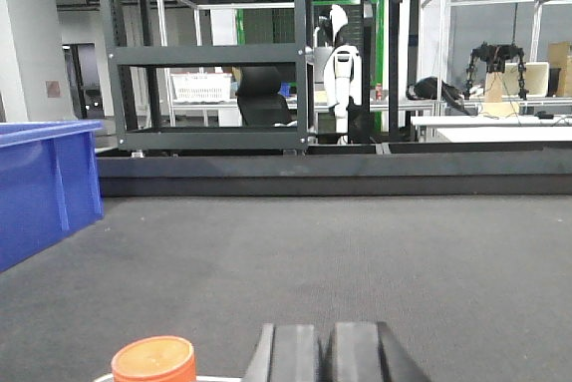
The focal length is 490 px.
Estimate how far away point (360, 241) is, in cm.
74.1
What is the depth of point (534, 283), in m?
0.58
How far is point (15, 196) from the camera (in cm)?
67.2
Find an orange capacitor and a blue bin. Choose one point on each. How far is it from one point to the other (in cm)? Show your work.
Orange capacitor: at (153, 368), depth ≈ 28.7 cm
Blue bin: at (50, 187), depth ≈ 74.6 cm
Difference across the image ≈ 33.2 cm
Depth difference = 74.6 - 28.7 = 45.9 cm
Distance = √(difference across the image² + depth difference²) = √(33.2² + 45.9²) = 56.6 cm
